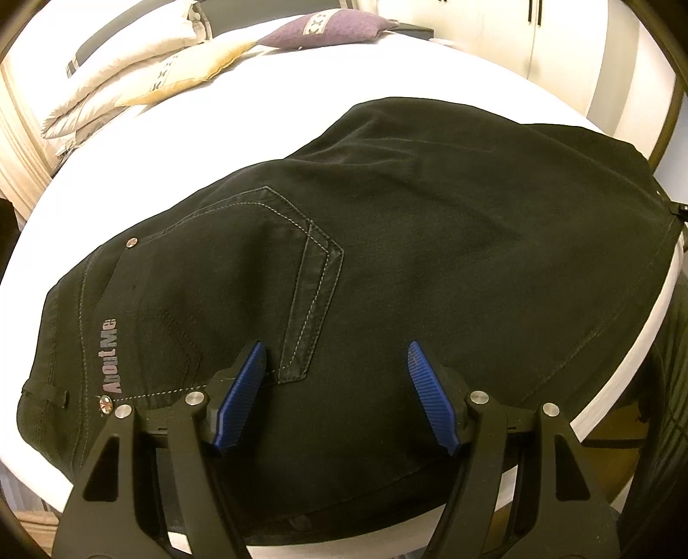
> distance from camera to the stitched back pocket seen at x=310, y=301?
(A) 39 centimetres
(B) 8 centimetres
(C) 23 centimetres
(D) 14 centimetres
(D)
> What depth does the camera see the black denim pants seen at x=430, y=267 at?
(A) 7 centimetres
(B) 19 centimetres
(C) 14 centimetres
(D) 10 centimetres
(C)
> Which one is deeper in the image, the point at x=420, y=348 or the point at x=533, y=255?
(A) the point at x=533, y=255
(B) the point at x=420, y=348
(A)
